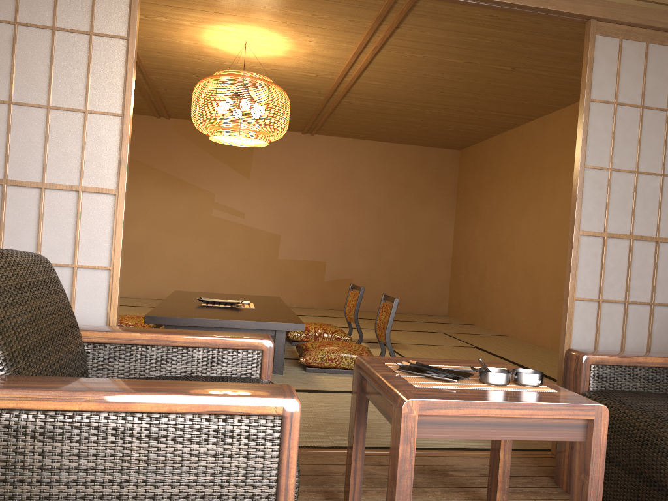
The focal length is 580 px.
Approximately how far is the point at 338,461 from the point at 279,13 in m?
3.18

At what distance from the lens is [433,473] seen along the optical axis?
2253 millimetres

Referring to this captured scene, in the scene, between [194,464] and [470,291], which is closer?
[194,464]

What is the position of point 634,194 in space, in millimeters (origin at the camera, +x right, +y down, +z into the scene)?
(1358, -307, 2615)

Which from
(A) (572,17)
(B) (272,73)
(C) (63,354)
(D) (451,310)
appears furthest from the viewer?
(D) (451,310)

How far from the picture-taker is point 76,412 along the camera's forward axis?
1.11 meters

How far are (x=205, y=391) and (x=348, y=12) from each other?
3.50m

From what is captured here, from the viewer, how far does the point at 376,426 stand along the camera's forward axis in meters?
2.81

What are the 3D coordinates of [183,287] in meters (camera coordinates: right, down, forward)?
(-2.09, 0.35, 8.04)

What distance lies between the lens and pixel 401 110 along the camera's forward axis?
659cm

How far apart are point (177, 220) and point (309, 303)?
7.19ft

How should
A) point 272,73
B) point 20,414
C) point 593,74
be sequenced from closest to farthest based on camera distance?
1. point 20,414
2. point 593,74
3. point 272,73

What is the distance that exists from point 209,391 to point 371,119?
6308 mm

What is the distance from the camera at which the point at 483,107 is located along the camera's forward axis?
6.22 metres

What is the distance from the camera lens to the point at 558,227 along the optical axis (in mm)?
5922

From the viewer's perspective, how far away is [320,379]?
3762mm

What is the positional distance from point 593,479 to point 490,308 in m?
6.02

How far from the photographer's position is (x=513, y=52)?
4.54 metres

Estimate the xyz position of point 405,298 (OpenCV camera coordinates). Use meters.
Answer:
(1.06, 0.54, 8.61)

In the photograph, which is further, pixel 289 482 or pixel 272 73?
pixel 272 73

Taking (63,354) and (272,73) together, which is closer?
(63,354)

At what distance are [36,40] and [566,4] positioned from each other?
2.37m

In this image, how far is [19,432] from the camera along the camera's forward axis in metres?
1.09
